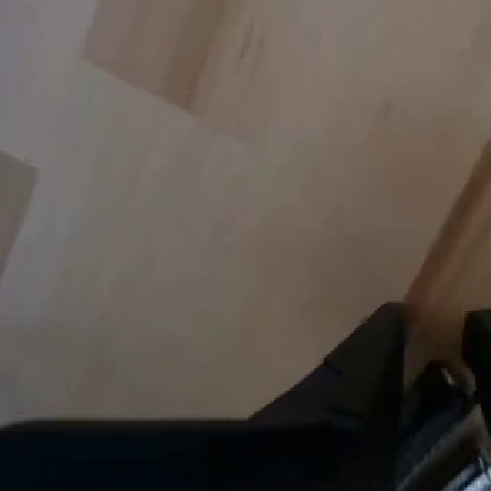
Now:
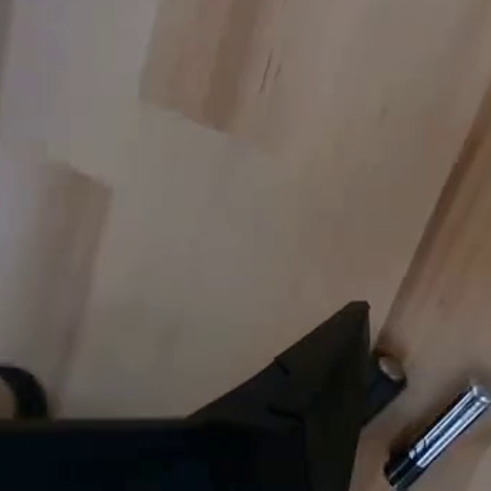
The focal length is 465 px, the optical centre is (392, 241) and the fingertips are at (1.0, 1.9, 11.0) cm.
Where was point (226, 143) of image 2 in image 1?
[192, 126]
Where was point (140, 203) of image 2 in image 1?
[73, 192]
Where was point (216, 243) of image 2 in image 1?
[168, 252]
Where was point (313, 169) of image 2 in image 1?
[300, 170]
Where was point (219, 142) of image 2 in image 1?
[183, 124]
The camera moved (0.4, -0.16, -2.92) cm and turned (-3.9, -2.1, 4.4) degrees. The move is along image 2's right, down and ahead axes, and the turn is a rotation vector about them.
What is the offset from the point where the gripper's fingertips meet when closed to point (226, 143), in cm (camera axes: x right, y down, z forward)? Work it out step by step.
In image 1: (192, 126)
Lens distortion: small
With the camera's turn undone = (192, 126) rotated by (3.9, 2.1, -4.4) degrees = (199, 109)
Shift in y = 109 - 143 = -34 px
Pixels from centre = 109 - 241 = -132 px
Depth = (focal length * move down - pixels from centre * move ahead) / shift = (465 * (-0.16) - (-132) * (-2.92)) / (-34) = (-74.4 - 385.44) / (-34) = -459.84 / (-34) = 13.5 cm
Right of the camera = (x - centre x) * depth / focal length = (226 - 392) * 13.5 / 465 = -4.8 cm
Down from the camera = (y - centre y) * depth / focal length = (143 - 241) * 13.5 / 465 = -2.8 cm
Offset = (right, down, depth) - fingertips = (-4.8, -2.8, 13.5) - (1.0, 1.9, 11.0) = (-5.8, -4.7, 2.5) cm
Between the fingers? no
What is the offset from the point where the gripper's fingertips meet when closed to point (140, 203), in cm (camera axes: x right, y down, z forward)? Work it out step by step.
In image 1: (73, 192)
Lens distortion: small
With the camera's turn undone = (73, 192) rotated by (3.9, 2.1, -4.4) degrees = (91, 185)
Shift in x = 91 - 140 = -49 px
Pixels from centre = 91 - 392 = -301 px
Depth = (focal length * move right - pixels from centre * move ahead) / shift = (465 * 0.4 - (-301) * (-2.92)) / (-49) = (186 - 878.92) / (-49) = -692.92 / (-49) = 14.1 cm
Right of the camera = (x - centre x) * depth / focal length = (140 - 392) * 14.1 / 465 = -7.6 cm
Down from the camera = (y - centre y) * depth / focal length = (203 - 241) * 14.1 / 465 = -1.2 cm
Offset = (right, down, depth) - fingertips = (-7.6, -1.2, 14.1) - (1.0, 1.9, 11.0) = (-8.6, -3.1, 3.1) cm
Between the fingers? no
